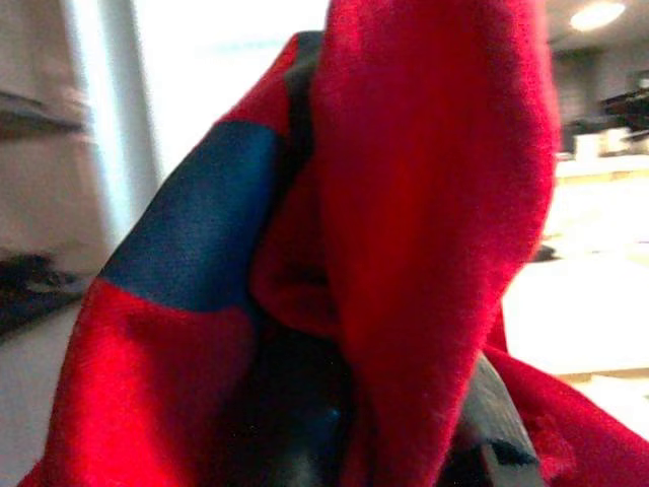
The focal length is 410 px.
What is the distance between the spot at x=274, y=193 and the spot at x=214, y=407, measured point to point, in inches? My estimate is 1.3 inches.
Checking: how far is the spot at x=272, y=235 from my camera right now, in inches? 2.5 inches from the camera.
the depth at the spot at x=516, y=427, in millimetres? The spot at x=516, y=427 sits about 61 millimetres away.
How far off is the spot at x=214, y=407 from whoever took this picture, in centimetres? Close to 6.1 centimetres.
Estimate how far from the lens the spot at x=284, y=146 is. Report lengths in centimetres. 6.0 centimetres, roughly.
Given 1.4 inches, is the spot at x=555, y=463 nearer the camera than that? nope
